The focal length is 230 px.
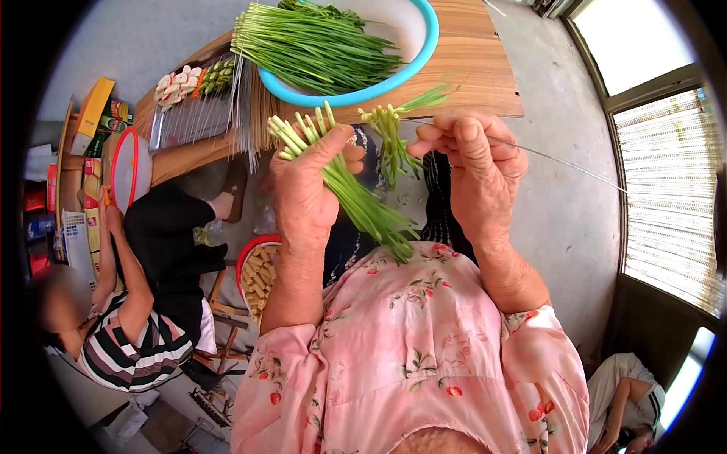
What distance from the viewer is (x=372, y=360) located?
0.20 m

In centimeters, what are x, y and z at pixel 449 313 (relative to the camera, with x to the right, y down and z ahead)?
(8.1, 10.3, 24.1)

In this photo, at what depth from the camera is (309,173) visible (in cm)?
19.5

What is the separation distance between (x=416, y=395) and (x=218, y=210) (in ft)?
2.81

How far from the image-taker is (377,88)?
1.096 ft

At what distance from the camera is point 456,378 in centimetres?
18.0

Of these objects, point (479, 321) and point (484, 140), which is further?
point (479, 321)

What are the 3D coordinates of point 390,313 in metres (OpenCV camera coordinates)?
(0.015, 0.107, 0.259)

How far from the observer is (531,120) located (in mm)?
681

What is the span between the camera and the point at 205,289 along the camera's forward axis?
86.4 centimetres

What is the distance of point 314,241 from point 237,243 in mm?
838

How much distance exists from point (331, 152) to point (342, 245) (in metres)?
0.19

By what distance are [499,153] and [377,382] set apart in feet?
0.72

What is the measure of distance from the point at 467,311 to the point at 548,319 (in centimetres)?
11.2

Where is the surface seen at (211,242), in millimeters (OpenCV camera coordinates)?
(-759, 93, 867)

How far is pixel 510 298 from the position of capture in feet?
0.79

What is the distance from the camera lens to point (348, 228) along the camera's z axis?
36.6 centimetres

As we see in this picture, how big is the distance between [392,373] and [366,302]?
0.10m

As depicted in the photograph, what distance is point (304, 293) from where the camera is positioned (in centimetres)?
24.4
